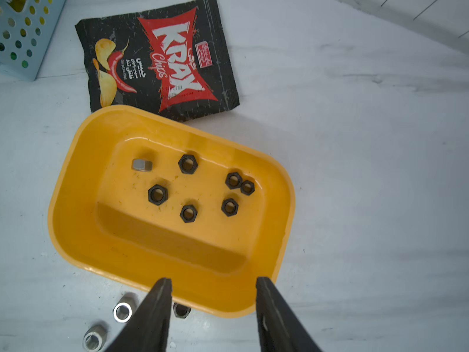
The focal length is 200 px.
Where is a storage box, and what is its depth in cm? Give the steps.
Location: (67, 170)
Edge pixels: (60, 172), (285, 249)
Size in pixels = √((285 − 60)² + (249 − 172)²) = 238 px
Real size ≈ 24.4 cm
Distance = focal length × real size ÷ size in pixels = 200 × 24.4 ÷ 238 = 20.5 cm
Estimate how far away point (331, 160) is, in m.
0.281
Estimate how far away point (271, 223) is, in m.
0.245
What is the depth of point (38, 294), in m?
0.255
